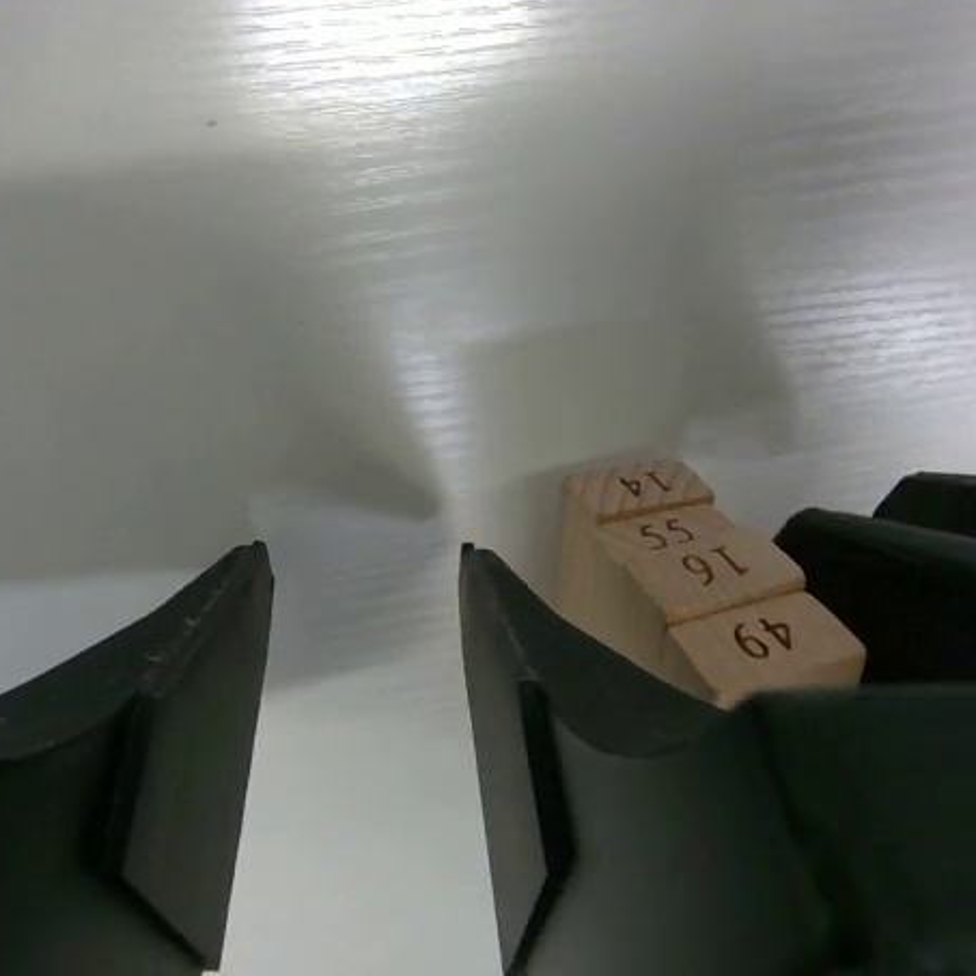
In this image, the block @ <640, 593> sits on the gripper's right.
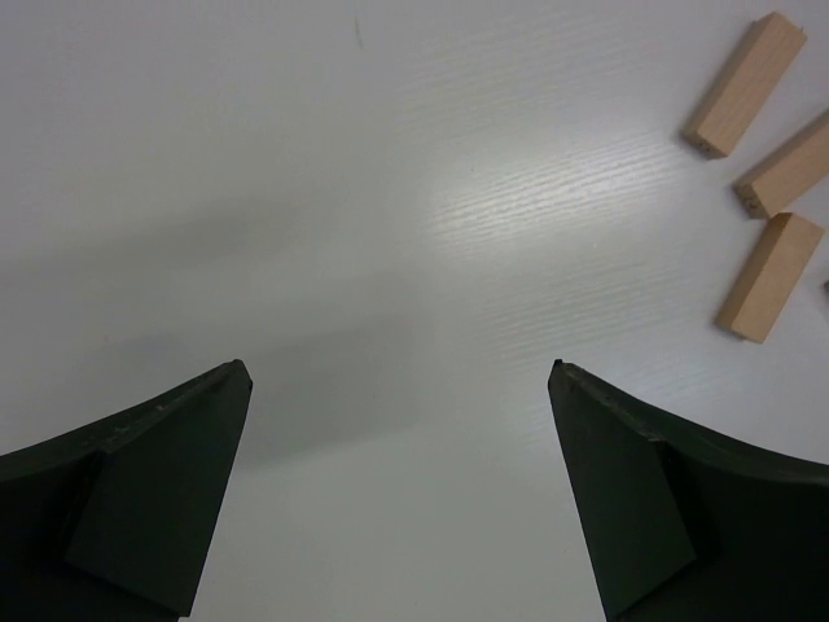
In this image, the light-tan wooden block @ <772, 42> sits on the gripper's right.
